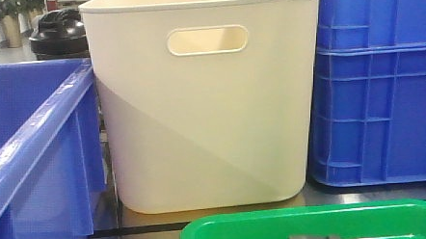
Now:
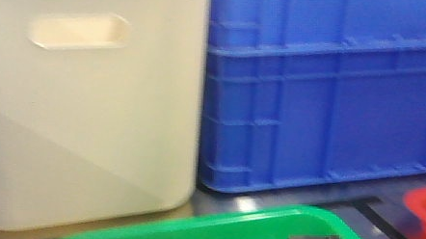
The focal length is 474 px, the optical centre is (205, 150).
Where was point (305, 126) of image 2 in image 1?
[416, 123]
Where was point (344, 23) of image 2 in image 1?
out of view
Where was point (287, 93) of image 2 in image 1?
[397, 91]
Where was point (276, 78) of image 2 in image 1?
[385, 76]
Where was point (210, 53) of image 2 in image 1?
[320, 54]
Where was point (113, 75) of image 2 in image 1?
[233, 77]
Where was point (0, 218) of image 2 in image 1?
[142, 203]
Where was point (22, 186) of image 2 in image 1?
[157, 175]
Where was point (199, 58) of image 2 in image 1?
[310, 60]
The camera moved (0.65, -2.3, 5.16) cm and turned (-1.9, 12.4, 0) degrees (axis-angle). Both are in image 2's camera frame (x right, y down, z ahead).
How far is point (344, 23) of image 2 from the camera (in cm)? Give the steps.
Same point in image 1: out of view, so can't triangulate
Depth by eye: about 49.4 cm
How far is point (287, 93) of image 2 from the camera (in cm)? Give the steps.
Same point in image 1: (397, 91)
Lens distortion: small
Without the rotation = (397, 91) rotated by (1.9, -12.4, 0) degrees = (286, 79)
Shift in y = 79 - 93 = -14 px
Pixels from centre = 79 - 150 = -71 px
Depth = (focal length * move down - pixels from centre * move ahead) / shift = (474 * (-2.3) - (-71) * 5.16) / (-14) = (-1090.2 - (-366.36)) / (-14) = -723.84 / (-14) = 51.7 cm
